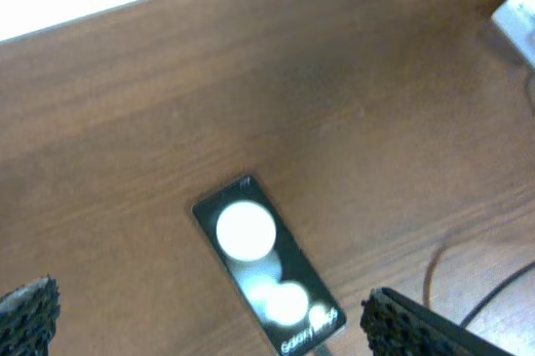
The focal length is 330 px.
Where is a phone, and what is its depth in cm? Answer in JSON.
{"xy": [298, 313], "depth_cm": 29.4}
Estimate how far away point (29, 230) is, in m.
0.315
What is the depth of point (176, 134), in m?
0.355
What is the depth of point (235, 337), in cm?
29.2
